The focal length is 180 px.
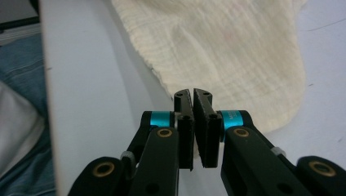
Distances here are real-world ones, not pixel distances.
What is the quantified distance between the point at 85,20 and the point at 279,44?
8.99 inches

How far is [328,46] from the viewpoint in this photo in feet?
0.615

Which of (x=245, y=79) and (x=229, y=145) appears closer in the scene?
(x=229, y=145)

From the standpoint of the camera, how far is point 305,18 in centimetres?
21.2

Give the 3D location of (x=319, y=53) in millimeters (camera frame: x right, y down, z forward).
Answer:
(152, -46, 182)

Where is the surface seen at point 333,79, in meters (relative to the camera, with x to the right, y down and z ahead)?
(0.150, -0.018, 0.165)

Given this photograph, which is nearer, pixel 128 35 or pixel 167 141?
pixel 167 141

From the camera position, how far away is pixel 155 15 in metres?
0.209

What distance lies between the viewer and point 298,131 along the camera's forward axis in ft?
0.454

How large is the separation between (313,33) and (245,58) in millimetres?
92

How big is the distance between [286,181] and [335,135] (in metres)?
0.131

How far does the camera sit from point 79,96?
0.161m

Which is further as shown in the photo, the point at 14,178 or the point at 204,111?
the point at 14,178

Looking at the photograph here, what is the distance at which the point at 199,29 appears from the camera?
198 mm

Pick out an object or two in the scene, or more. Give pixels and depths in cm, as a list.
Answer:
- cloth (228, 52): 18.3 cm

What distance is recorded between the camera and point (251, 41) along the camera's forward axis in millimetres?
192

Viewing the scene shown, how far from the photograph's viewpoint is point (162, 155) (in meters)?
0.058

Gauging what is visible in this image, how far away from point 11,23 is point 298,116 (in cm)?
155.4
